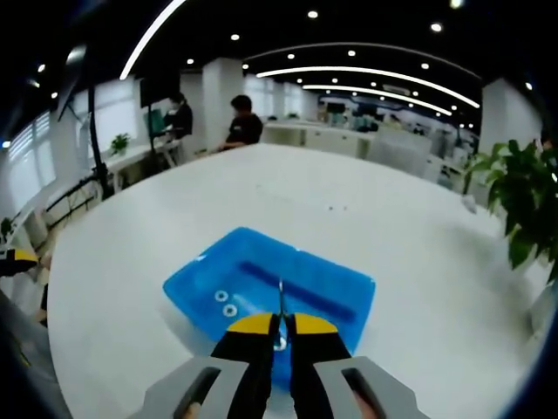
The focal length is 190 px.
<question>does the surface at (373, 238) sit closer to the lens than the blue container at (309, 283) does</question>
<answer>Nope</answer>
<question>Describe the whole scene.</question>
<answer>A blue tray with a few small white rings in it sits on a large white table, with a gripper's black and yellow fingers just above it. A leafy green plant is at the right. Behind the table is an office with people sitting at the left, desks, and bright strip lights on a dark ceiling.</answer>
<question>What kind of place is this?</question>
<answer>An open-plan office.</answer>
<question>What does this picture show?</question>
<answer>A gripper with black and yellow fingers reaches over a blue tray holding small white rings on a white table in an office.</answer>
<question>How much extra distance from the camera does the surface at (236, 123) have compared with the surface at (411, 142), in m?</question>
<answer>0.81</answer>
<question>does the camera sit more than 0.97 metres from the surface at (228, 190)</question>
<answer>Nope</answer>
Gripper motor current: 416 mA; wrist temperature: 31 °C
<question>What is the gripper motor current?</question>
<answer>The gripper motor current is 416 mA.</answer>
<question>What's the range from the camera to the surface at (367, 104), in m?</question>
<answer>3.95</answer>
